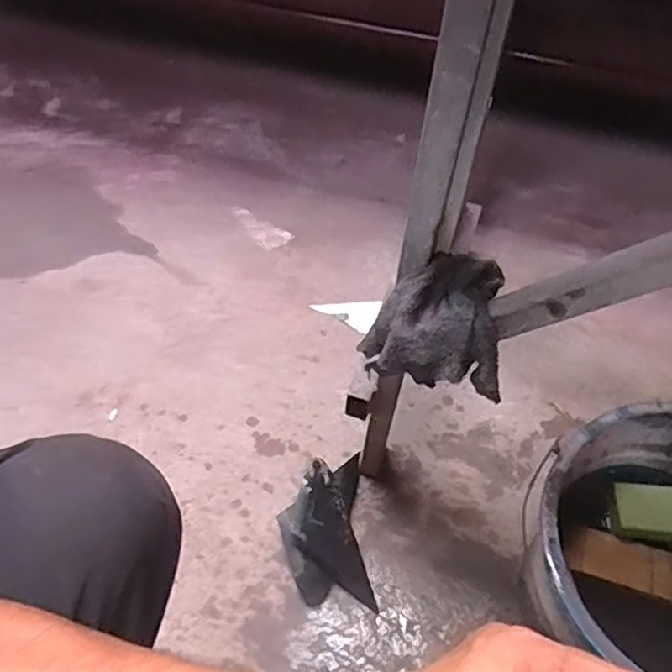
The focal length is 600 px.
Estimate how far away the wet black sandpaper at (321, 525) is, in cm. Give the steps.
Endpoints: (355, 454), (376, 614)
Physical span ~ 19.5 cm
Span in pixels = sqrt((376 - 355)**2 + (614 - 454)**2) = 161 px
Distance = focal length * physical span / span in pixels = 600 * 19.5 / 161 = 72.7 cm
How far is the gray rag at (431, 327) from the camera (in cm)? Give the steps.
Endpoints: (434, 253), (434, 387)
Physical span ~ 11.2 cm
Span in pixels = 387 - 253 = 134 px
Distance = focal length * physical span / span in pixels = 600 * 11.2 / 134 = 50.1 cm
